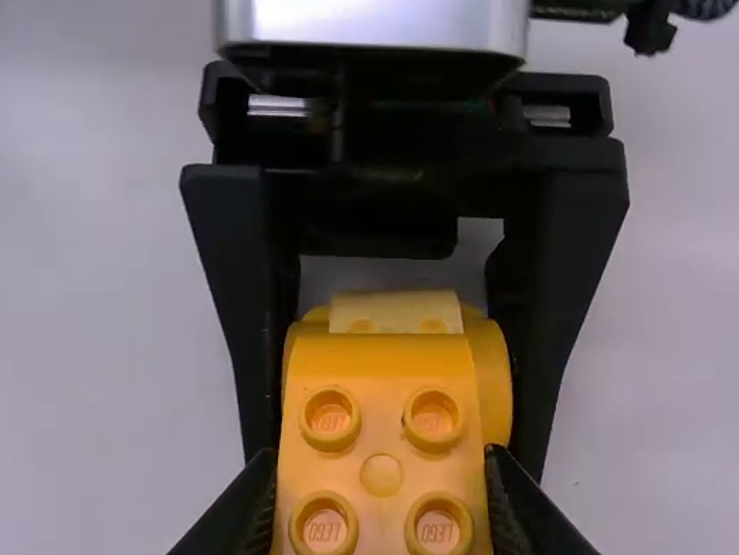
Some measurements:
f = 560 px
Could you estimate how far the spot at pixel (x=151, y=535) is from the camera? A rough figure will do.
around 14 centimeters

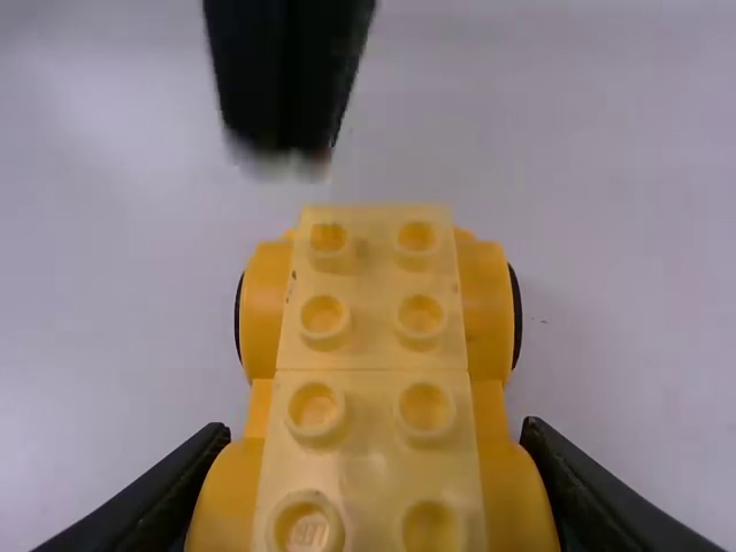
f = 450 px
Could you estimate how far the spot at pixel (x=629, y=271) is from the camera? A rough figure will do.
around 13 centimeters

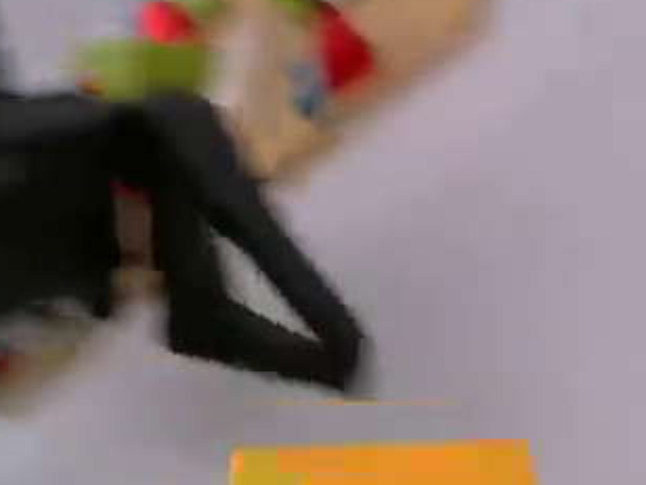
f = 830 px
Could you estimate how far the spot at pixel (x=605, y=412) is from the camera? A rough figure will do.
around 27 centimeters

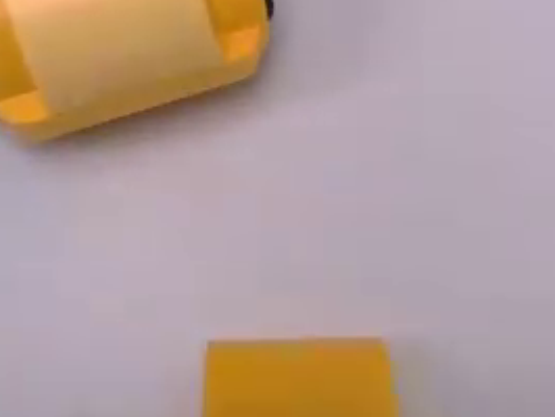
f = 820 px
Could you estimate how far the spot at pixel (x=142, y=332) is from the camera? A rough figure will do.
around 16 centimeters

